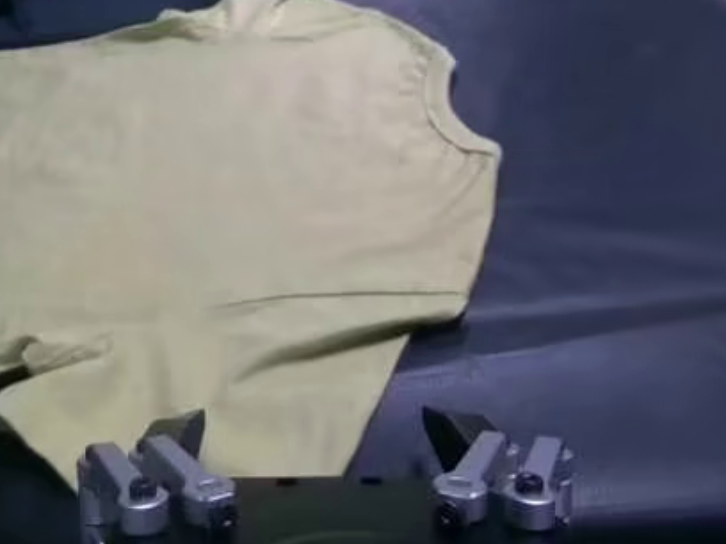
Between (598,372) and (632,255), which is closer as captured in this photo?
(598,372)

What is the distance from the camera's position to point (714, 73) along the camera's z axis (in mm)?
446

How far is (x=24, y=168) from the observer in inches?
16.06

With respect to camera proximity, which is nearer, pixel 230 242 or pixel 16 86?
pixel 230 242

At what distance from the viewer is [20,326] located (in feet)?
0.969

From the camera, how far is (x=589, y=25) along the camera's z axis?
1.692ft

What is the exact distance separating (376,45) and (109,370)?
374 millimetres

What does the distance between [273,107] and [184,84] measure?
9.8 cm

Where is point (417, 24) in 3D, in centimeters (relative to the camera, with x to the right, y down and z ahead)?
(4.7, -22.5, 54.5)

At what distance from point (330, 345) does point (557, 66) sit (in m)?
0.316

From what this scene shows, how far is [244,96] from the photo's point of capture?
0.463 m

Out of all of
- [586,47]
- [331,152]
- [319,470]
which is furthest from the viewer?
[586,47]

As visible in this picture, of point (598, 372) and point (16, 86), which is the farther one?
point (16, 86)

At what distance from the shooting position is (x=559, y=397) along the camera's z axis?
25.8 centimetres

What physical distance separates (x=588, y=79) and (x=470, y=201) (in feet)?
0.564

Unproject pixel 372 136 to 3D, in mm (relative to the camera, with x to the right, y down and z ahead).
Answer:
(5, -94, 413)

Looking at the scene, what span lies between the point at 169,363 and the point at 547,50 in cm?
39.0

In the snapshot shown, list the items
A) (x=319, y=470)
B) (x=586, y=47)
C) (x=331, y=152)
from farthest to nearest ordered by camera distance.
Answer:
1. (x=586, y=47)
2. (x=331, y=152)
3. (x=319, y=470)

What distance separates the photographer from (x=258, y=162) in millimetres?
395

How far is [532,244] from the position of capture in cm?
32.7

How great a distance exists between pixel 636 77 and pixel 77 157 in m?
0.411

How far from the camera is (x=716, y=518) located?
0.722 ft

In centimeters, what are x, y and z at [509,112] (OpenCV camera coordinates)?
(10.0, -11.1, 42.6)
